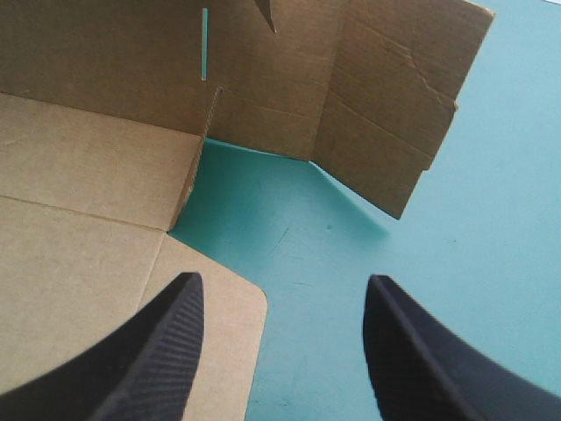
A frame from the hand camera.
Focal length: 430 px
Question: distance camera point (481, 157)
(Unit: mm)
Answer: 424

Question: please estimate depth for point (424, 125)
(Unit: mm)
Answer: 307

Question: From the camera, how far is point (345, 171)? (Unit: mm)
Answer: 391

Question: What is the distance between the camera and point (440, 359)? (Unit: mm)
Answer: 79

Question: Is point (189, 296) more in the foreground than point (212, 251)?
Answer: yes

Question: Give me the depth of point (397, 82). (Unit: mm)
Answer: 301

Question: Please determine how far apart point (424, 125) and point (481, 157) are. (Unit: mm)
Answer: 151

